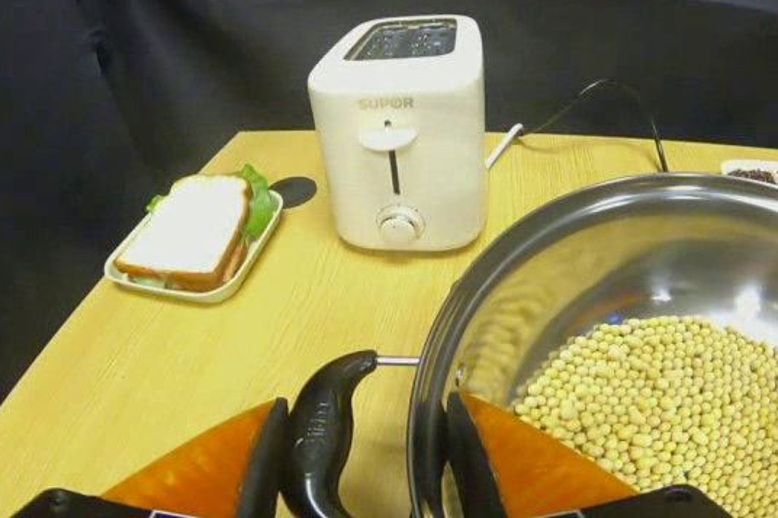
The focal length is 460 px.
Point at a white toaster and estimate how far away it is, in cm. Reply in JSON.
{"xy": [394, 86], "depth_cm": 27.6}
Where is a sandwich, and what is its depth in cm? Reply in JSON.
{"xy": [214, 214], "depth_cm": 35.0}
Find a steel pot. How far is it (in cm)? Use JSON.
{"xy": [678, 243], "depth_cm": 21.6}
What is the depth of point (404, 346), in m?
0.28
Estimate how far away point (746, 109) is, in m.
0.52
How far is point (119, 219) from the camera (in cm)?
62.5
